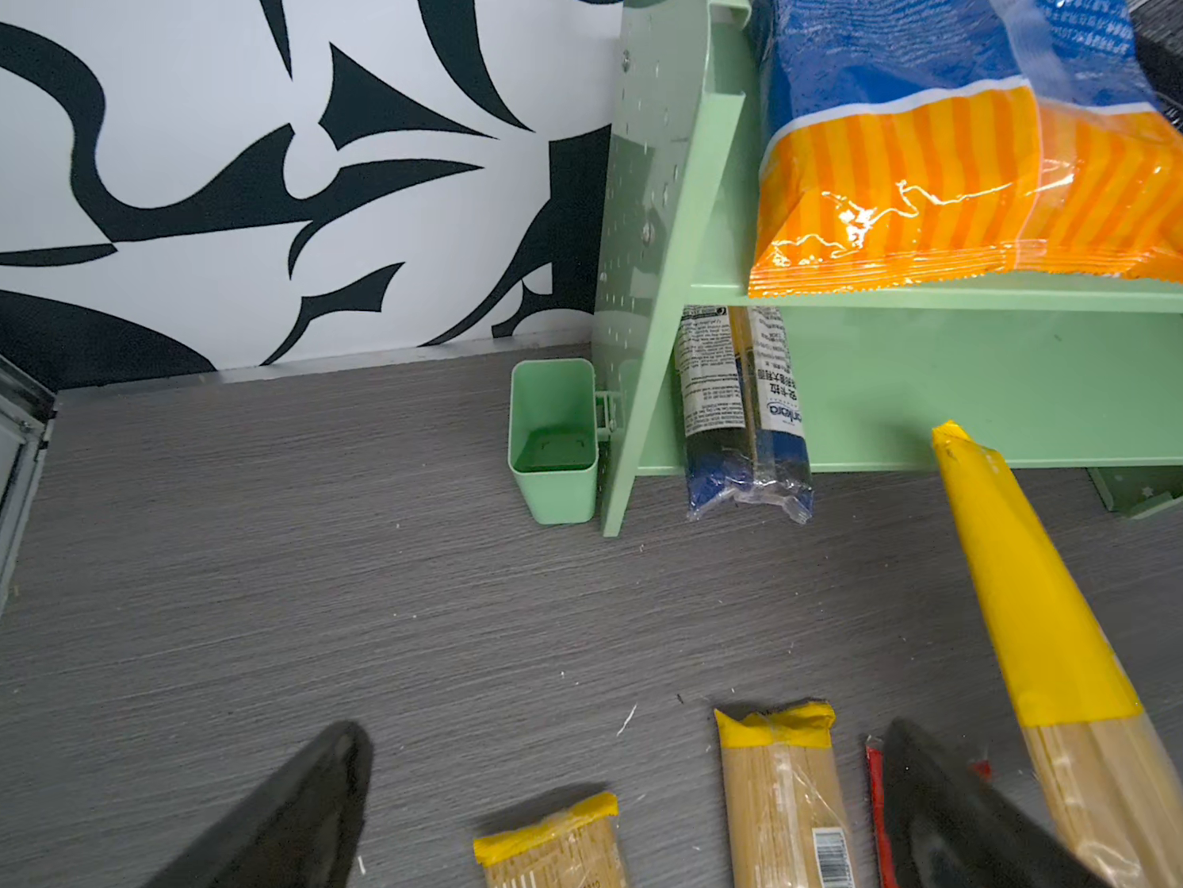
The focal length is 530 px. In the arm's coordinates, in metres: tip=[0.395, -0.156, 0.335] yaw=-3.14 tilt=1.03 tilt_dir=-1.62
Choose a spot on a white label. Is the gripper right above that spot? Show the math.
White label: at (702, 350)
Where the gripper would land: (574, 797)
Offset right in the picture ~ 0.073 m
Offset up in the picture ~ 0.240 m
Picture right, in the arm's axes = (cos(yaw), sin(yaw)) = (cos(-3.14), sin(-3.14)) = (-1.000, -0.002)
Picture up, in the arm's axes = (-sin(yaw), cos(yaw)) = (0.002, -1.000)
Move = offset right * picture right + offset up * picture up = 0.073 * (-1.000, -0.002) + 0.240 * (0.002, -1.000) = (-0.073, -0.240) m
Target = tip + move = (0.395, -0.156) + (-0.073, -0.240) = (0.322, -0.396) m
Distance to move = sqrt((-0.073)**2 + (-0.240)**2) = 0.251 m
Lined up (within 0.02 m)? 0.251 >= 0.02, so no
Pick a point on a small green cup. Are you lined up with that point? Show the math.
Small green cup: at (553, 423)
Where the gripper would land: (574, 797)
Offset right in the picture ~ -0.029 m
Offset up in the picture ~ 0.264 m
Picture right, in the arm's axes = (cos(yaw), sin(yaw)) = (cos(-3.14), sin(-3.14)) = (-1.000, -0.002)
Picture up, in the arm's axes = (-sin(yaw), cos(yaw)) = (0.002, -1.000)
Move = offset right * picture right + offset up * picture up = -0.029 * (-1.000, -0.002) + 0.264 * (0.002, -1.000) = (0.030, -0.264) m
Target = tip + move = (0.395, -0.156) + (0.030, -0.264) = (0.425, -0.420) m
Distance to move = sqrt(0.030**2 + (-0.264)**2) = 0.266 m
Lined up (within 0.02 m)? 0.266 >= 0.02, so no
